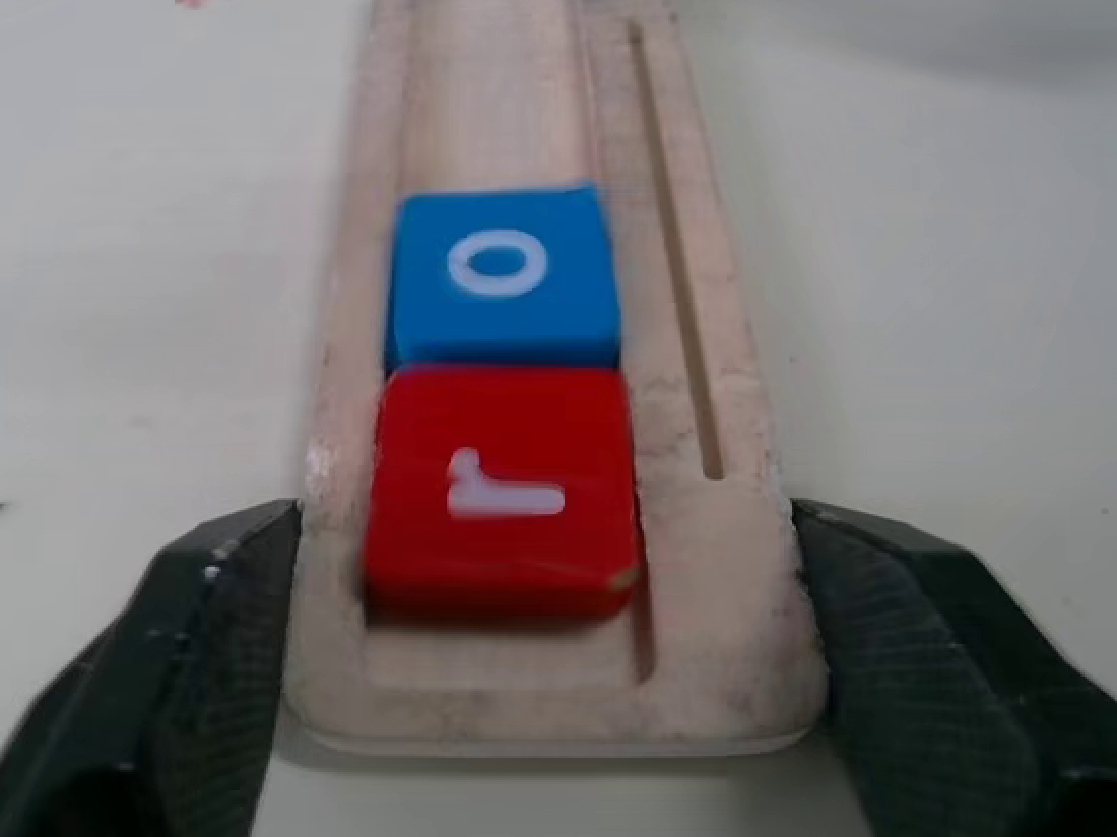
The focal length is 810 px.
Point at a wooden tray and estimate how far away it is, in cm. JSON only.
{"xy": [496, 80], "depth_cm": 14.2}
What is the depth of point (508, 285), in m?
0.107
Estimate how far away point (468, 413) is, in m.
0.097
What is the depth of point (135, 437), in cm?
11.2
